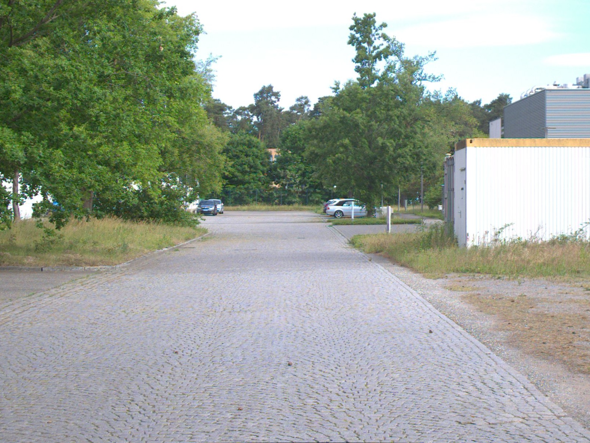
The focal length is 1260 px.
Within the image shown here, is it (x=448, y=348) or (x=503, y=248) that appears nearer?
(x=448, y=348)

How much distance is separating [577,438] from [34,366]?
5.56 m

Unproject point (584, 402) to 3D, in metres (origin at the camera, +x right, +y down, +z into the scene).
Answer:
(2.18, 1.35, 9.51)

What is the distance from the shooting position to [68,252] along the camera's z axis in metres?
29.8

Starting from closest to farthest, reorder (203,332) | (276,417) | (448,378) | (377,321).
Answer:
(276,417) → (448,378) → (203,332) → (377,321)

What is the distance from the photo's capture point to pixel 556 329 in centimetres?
1452

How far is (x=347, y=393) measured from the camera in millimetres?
9764

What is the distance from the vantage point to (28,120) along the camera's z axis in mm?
30418

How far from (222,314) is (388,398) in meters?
7.17

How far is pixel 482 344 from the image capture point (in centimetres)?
1289

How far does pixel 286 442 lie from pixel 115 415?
1611mm

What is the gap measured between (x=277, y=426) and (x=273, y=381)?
77.3 inches

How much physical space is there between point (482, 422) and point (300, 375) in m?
2.52

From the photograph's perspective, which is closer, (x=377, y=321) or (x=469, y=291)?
(x=377, y=321)

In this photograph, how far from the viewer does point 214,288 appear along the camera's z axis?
70.1ft

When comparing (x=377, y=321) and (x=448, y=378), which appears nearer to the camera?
(x=448, y=378)

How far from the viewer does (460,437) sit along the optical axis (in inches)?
315

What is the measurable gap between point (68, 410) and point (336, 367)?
9.74ft

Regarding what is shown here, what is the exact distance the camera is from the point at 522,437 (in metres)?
8.07

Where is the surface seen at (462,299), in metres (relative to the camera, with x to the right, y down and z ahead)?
(2.49, 1.15, 18.73)

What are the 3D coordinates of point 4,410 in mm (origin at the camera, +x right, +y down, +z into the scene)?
(-2115, 1367, 9243)

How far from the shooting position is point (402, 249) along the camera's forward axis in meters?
32.7

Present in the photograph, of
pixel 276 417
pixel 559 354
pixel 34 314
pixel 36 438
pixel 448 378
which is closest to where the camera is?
pixel 36 438
